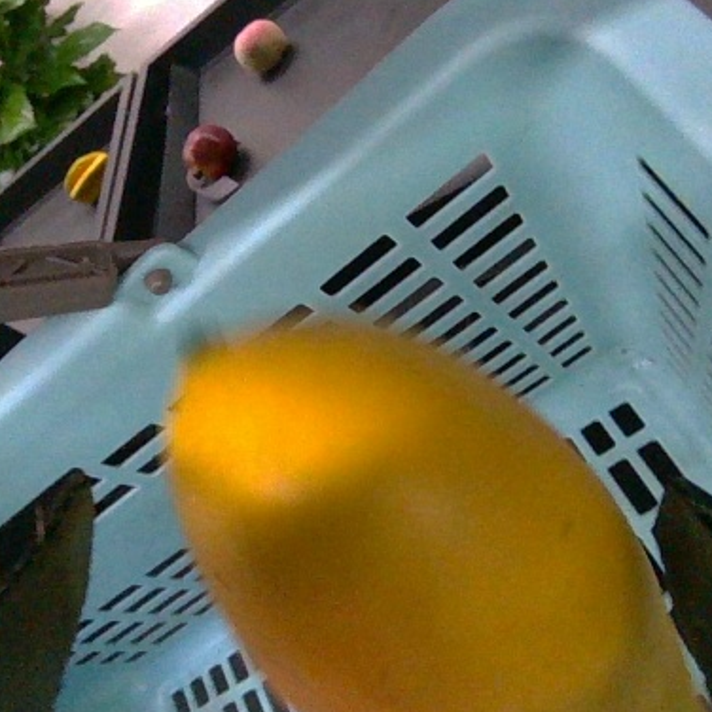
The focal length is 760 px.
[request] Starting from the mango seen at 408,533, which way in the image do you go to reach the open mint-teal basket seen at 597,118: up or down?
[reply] up
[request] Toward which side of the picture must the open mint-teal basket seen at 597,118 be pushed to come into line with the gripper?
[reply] left
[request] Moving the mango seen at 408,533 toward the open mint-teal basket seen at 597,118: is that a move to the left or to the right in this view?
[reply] right
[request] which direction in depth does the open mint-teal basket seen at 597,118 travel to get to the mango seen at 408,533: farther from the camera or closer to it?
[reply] closer
